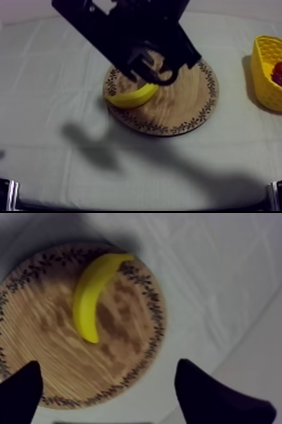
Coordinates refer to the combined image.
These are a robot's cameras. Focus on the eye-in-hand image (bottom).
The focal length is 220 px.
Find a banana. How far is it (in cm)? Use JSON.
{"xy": [87, 297], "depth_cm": 27.9}
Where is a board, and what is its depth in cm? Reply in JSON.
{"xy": [29, 325], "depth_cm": 29.9}
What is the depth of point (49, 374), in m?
0.344
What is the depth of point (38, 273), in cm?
27.0
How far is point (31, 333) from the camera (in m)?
0.306
